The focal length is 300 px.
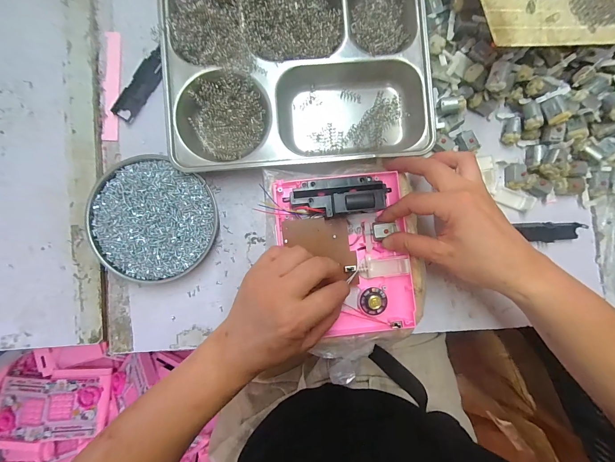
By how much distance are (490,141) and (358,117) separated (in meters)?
0.161

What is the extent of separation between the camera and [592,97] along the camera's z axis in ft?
1.068

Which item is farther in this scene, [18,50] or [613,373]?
[18,50]

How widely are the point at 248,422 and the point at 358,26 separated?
0.504 metres

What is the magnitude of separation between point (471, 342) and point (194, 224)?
0.729 m

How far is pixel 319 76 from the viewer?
1.121ft

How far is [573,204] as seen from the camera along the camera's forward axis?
0.356 meters

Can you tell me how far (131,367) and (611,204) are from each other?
95.1cm

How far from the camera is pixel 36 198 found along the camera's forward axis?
33.2 centimetres

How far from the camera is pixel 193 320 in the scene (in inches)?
13.51

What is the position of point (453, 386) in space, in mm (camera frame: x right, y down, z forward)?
(214, 227, 438)

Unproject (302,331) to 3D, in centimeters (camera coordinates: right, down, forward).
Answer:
(-0.4, 8.0, 23.8)

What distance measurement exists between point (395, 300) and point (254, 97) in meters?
0.262

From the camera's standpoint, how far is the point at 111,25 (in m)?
0.343

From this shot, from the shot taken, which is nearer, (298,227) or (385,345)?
(298,227)

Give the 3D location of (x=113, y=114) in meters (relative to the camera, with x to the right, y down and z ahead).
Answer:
(-0.220, -0.132, 0.341)

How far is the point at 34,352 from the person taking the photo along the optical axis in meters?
0.721

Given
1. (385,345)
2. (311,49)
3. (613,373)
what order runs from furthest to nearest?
(385,345)
(311,49)
(613,373)

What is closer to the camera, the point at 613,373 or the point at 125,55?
the point at 613,373

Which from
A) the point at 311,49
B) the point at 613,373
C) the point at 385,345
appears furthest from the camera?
the point at 385,345

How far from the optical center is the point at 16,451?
765mm

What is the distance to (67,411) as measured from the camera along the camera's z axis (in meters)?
0.718

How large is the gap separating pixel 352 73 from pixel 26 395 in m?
1.017
